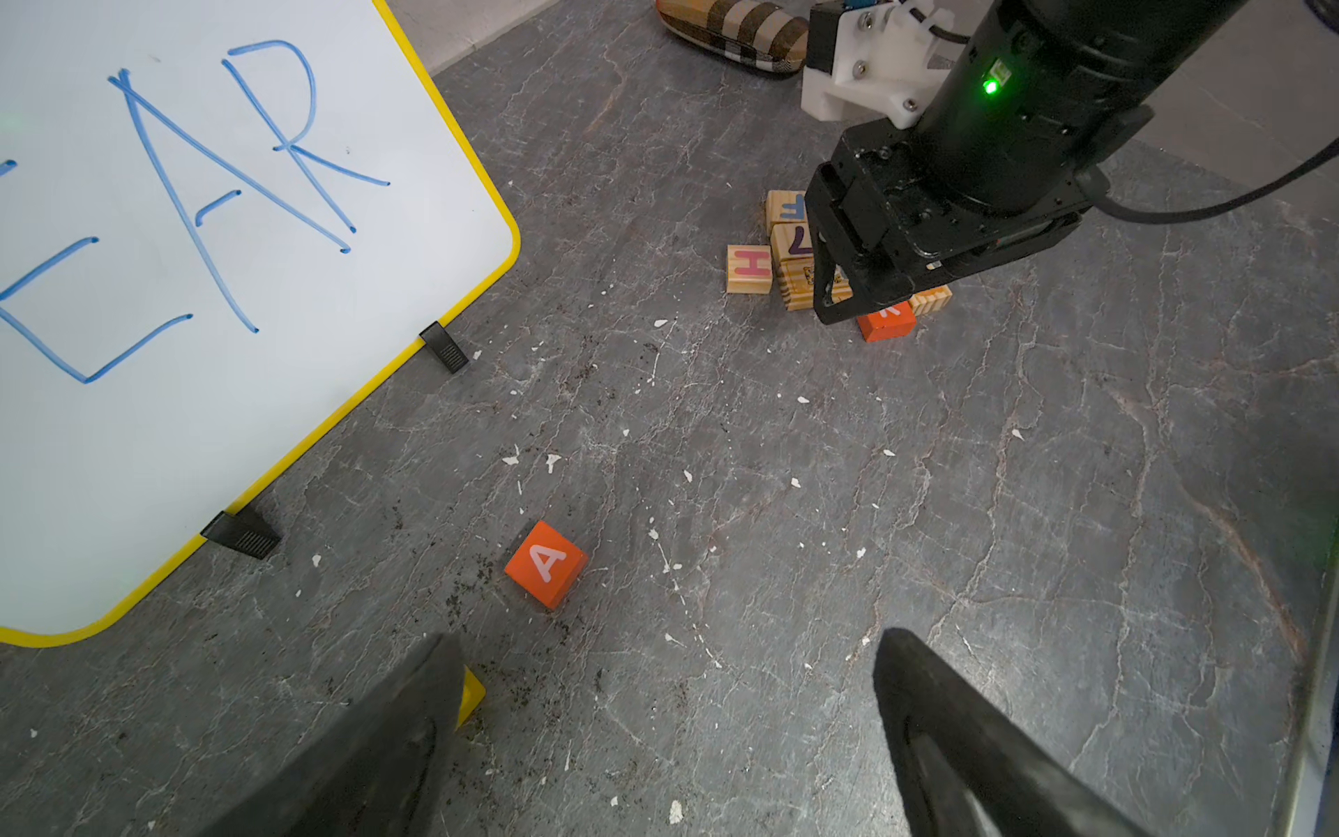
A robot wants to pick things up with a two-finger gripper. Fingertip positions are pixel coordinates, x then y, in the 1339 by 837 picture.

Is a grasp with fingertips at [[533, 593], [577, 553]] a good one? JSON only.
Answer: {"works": false, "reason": "too_narrow"}

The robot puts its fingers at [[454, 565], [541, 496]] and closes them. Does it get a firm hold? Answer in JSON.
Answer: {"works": false, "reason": "misses"}

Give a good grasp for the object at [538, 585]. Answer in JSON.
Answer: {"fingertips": [[513, 536], [590, 598]]}

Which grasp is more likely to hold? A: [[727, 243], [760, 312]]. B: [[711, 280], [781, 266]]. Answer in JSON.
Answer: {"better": "A", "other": "blocked"}

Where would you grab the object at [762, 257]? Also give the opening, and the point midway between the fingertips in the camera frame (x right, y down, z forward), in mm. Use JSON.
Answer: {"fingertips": [[741, 310], [752, 242]], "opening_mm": 58, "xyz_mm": [55, -82, 330]}

